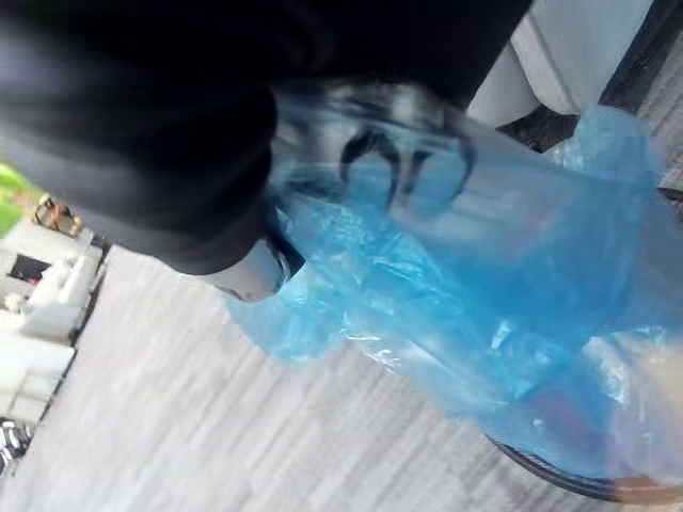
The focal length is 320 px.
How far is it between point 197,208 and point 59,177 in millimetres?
37

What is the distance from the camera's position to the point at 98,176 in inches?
3.03

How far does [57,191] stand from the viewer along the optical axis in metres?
0.083

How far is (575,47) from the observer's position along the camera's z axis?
354mm

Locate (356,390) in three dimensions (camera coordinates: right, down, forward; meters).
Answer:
(0.062, 0.314, 0.816)

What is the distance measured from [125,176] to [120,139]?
1.1 centimetres

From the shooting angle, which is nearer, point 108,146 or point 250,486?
point 108,146

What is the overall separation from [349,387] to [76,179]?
0.838 metres

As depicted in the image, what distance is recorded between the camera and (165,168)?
10.2 cm

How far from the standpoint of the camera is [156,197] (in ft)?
0.301

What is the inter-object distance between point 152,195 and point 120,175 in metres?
0.023

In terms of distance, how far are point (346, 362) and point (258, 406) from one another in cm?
32.2

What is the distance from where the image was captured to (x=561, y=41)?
13.51 inches

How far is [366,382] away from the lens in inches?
31.89

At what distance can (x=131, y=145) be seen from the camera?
96 millimetres

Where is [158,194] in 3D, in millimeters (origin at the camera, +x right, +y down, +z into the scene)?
(-50, -21, 92)

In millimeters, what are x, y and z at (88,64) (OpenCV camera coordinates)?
(-65, -54, 85)

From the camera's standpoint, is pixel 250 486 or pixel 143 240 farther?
pixel 250 486

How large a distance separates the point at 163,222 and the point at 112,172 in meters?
0.023

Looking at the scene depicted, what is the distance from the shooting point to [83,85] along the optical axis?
8.6cm
